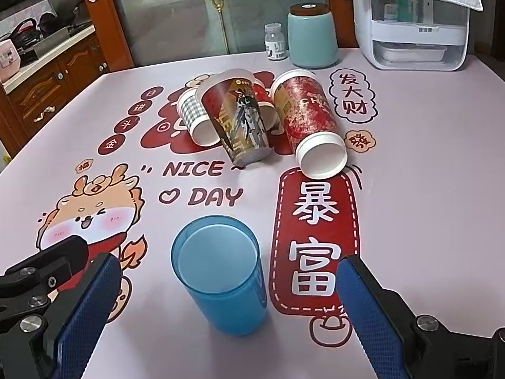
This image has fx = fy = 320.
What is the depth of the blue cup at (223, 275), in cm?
23.0
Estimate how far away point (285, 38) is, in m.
0.77
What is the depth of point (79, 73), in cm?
178.0
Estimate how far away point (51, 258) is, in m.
0.13
